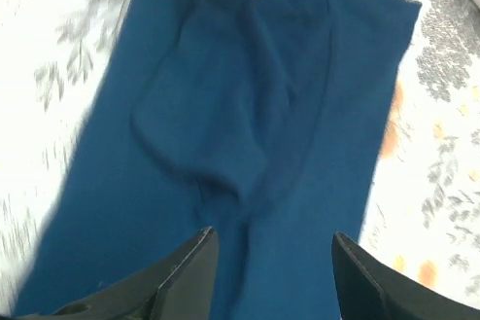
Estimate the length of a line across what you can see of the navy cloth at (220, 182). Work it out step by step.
True size ≈ 21.7 cm
Edge pixels: (77, 147), (361, 218)
Size in pixels = √((361 - 77)² + (218 - 147)²) = 293 px
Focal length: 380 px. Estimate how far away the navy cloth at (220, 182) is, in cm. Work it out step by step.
Distance from the camera = focal length × true size / size in pixels = 380 × 21.7 / 293 = 28.1 cm
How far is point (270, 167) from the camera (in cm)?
27.7
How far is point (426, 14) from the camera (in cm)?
37.7
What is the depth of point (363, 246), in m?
0.32
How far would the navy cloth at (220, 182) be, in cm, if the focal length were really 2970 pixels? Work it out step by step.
Distance from the camera = focal length × true size / size in pixels = 2970 × 21.7 / 293 = 220.0 cm
